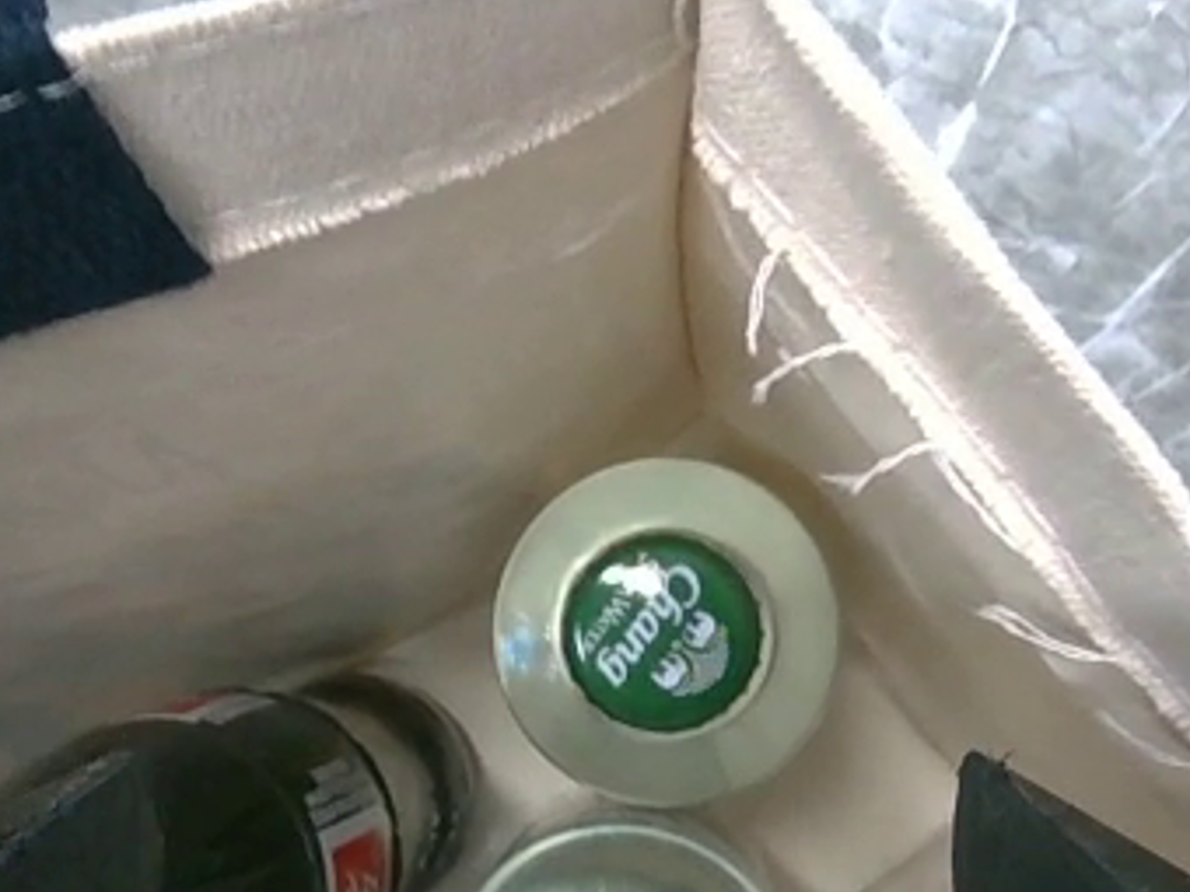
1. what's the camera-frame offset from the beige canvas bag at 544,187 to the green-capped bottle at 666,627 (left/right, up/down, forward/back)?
right: 1.5 centimetres / down: 4.4 centimetres / forward: 4.8 centimetres
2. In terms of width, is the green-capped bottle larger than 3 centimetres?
yes
